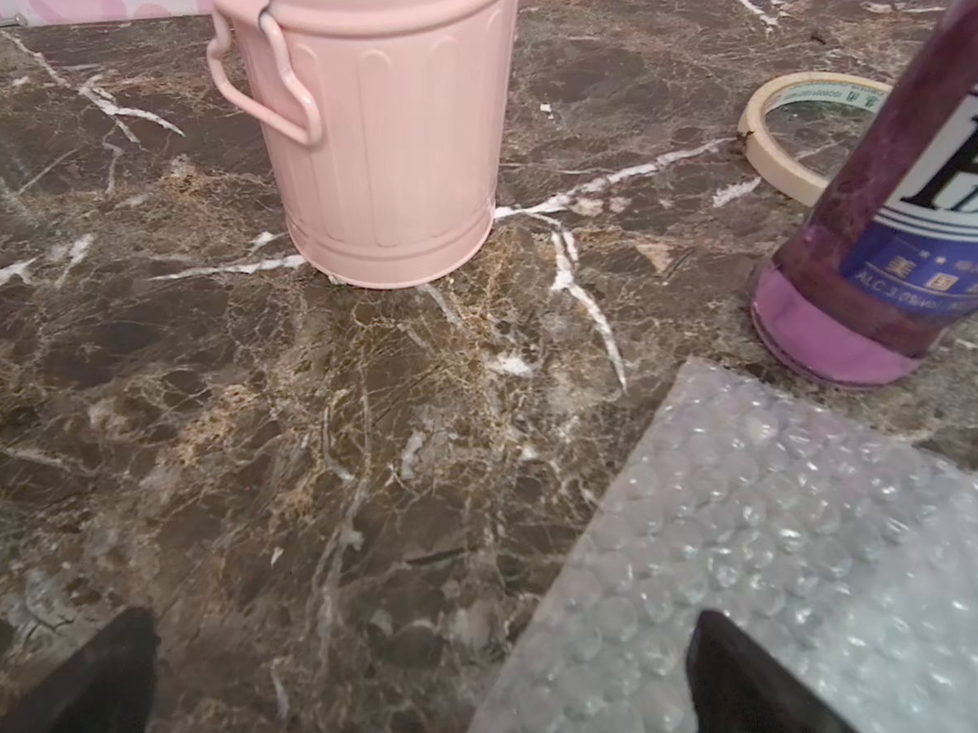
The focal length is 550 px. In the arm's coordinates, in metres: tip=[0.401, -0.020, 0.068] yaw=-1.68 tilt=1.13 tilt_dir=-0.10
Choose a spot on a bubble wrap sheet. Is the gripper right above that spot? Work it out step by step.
Bubble wrap sheet: at (957, 619)
Going straight down, the gripper lands at: (421, 685)
Gap right in the image ~ 0.146 m
Gap up in the image ~ 0.014 m
Image right, in the arm's axes = (cos(yaw), sin(yaw)) = (cos(-1.68), sin(-1.68)) = (-0.109, -0.994)
Image up, in the arm's axes = (-sin(yaw), cos(yaw)) = (0.994, -0.109)
Move = gap right * image right + gap up * image up = 0.146 * (-0.109, -0.994) + 0.014 * (0.994, -0.109) = (-0.002, -0.147) m
New position = tip + move = (0.401, -0.020) + (-0.002, -0.147) = (0.399, -0.167) m
Distance to move = sqrt((-0.002)**2 + (-0.147)**2) = 0.147 m
Lined up (within 0.02 m)? 0.147 >= 0.02, so no
